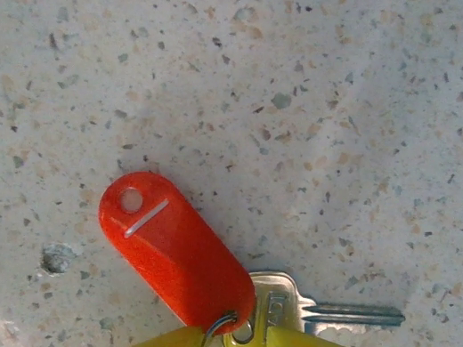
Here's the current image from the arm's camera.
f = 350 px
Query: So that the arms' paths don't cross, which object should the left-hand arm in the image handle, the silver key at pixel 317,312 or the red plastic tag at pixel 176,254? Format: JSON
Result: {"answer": "the red plastic tag"}
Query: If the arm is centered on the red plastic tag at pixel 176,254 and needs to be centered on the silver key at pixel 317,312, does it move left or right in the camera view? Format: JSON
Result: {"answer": "right"}
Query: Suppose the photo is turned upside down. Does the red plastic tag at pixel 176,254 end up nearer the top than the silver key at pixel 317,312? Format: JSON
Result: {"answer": "no"}
